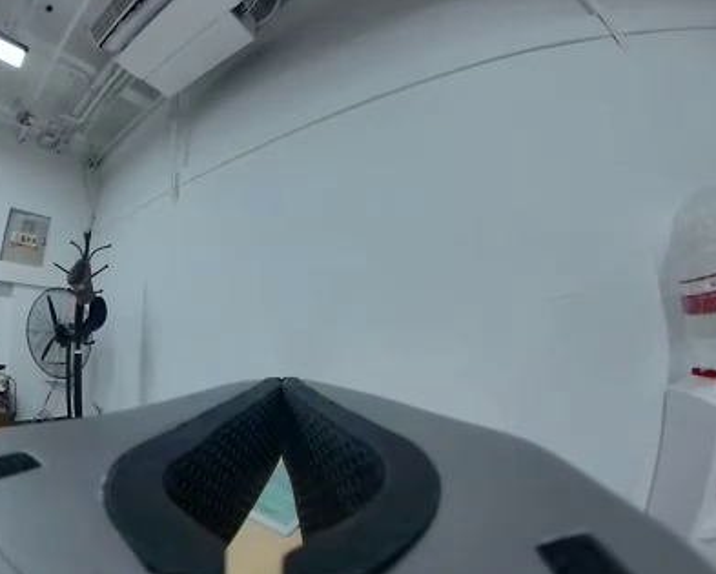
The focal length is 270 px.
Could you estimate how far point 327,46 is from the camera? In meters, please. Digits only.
1.24
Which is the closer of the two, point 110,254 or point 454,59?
point 454,59
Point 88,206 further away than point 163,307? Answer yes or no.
Yes
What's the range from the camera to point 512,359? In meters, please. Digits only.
0.92
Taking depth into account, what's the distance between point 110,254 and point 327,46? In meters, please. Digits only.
2.55
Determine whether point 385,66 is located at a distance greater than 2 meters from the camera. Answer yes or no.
No
